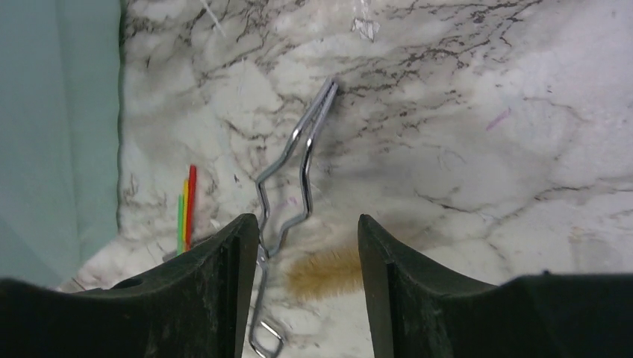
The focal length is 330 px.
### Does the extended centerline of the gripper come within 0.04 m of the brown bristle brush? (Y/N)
N

